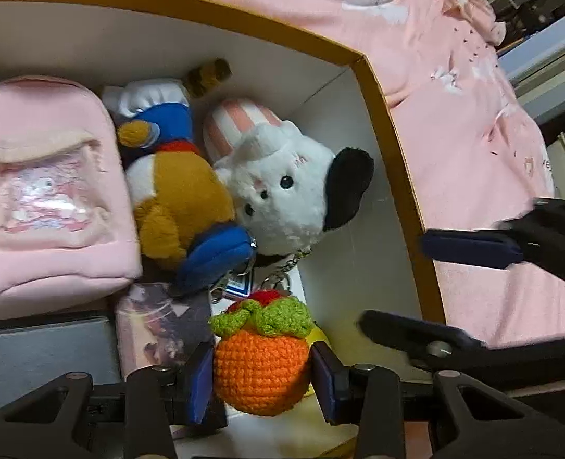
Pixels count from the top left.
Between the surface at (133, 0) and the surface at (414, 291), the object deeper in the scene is the surface at (414, 291).
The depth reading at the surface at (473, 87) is 27 inches.
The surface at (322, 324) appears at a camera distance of 11 inches.
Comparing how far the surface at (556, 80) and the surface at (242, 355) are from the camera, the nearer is the surface at (242, 355).
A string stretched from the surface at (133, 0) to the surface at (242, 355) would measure 6 inches.
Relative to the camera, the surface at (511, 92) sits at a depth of 36 inches.
